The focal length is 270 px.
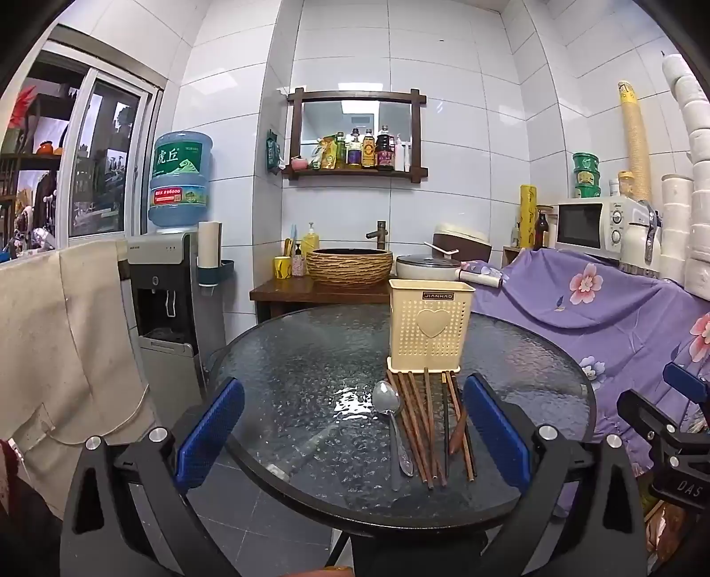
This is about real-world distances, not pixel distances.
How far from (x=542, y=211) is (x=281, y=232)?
1425 mm

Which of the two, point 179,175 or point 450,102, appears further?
point 450,102

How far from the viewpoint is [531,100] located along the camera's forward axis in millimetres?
1080

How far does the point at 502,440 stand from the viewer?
7.4 centimetres

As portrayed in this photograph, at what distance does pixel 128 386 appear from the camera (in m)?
0.802

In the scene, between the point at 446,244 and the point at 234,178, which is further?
the point at 446,244

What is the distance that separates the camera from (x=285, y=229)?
57.00 inches

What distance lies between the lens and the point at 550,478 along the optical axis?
45 mm

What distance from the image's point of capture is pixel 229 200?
1.028 meters

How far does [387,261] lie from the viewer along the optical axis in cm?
114.1

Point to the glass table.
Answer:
[284, 382]

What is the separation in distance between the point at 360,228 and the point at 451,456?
1.305 m

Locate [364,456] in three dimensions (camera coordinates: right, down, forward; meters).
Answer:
(0.012, 0.182, 0.277)

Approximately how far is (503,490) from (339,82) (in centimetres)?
180.9

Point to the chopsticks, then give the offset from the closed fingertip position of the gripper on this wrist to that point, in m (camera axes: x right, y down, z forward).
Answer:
(415, 427), offset (0.080, 0.131, 0.188)

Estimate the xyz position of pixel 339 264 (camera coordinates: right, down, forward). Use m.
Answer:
(-0.057, -0.135, 1.057)

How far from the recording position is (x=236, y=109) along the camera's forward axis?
920 mm

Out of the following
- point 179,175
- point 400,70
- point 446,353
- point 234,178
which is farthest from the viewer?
point 400,70

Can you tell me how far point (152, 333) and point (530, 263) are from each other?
172.0cm
